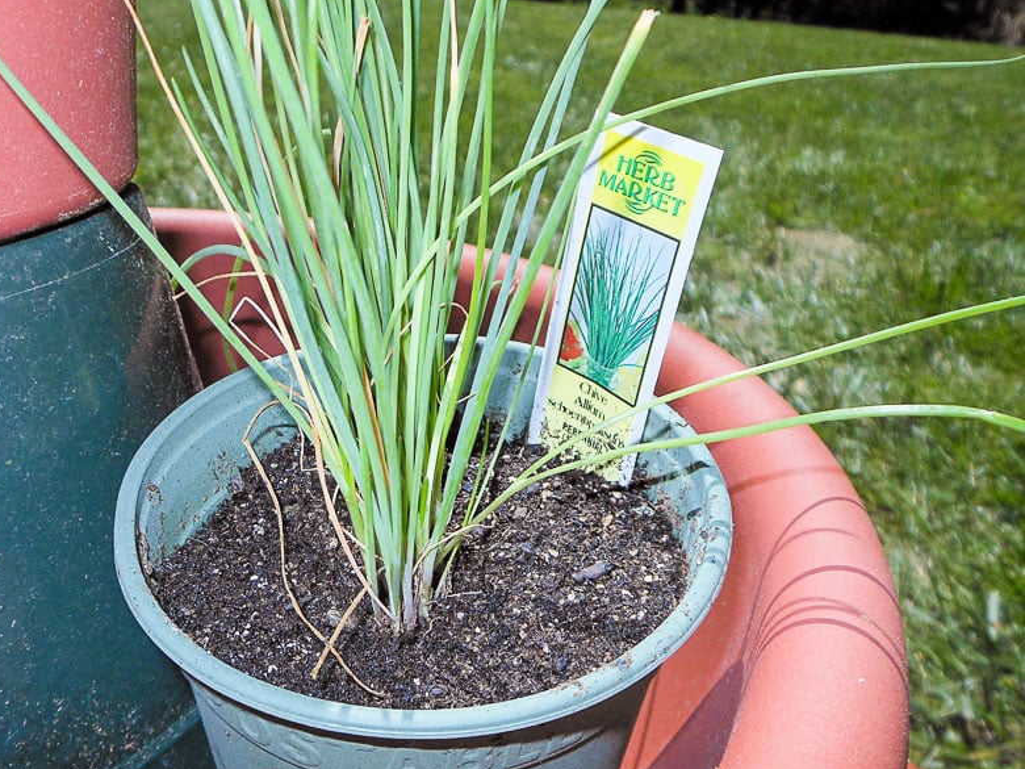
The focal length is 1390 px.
With the gripper opened to 10 mm, will the plant tag at pixel (620, 288) fit between the fingers? Yes or no? No
What would the pot rim at pixel (413, 718) measure tip to tip (mm)? Leave out the unit. 98
